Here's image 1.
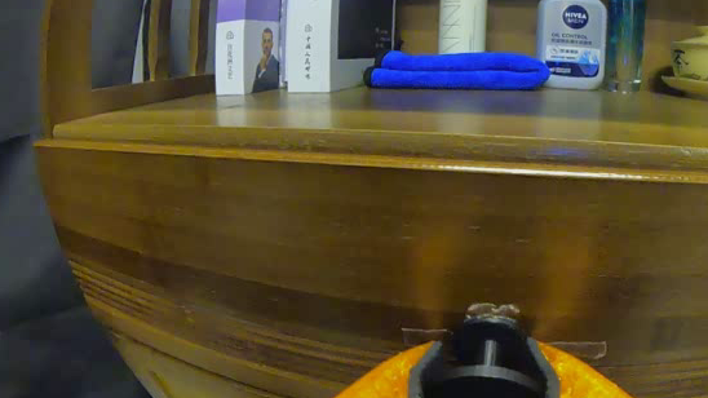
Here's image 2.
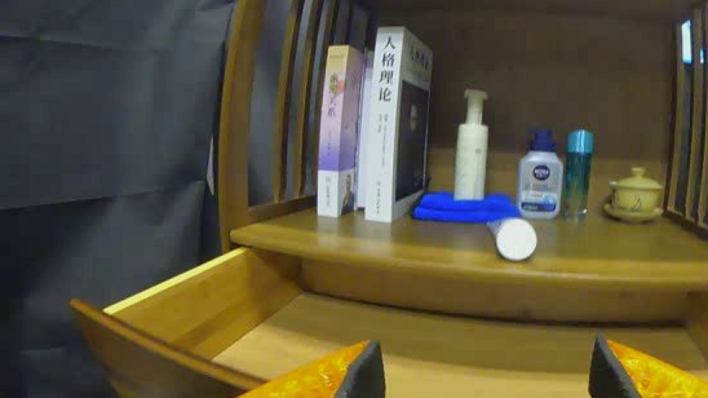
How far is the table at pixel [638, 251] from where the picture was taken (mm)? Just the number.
356
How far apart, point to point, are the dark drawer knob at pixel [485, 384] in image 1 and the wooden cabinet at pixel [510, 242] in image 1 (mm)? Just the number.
52
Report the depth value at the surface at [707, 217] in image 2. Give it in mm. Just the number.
383
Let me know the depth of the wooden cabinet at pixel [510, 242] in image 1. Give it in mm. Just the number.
127
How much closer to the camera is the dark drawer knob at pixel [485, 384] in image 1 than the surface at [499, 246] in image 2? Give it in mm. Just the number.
250
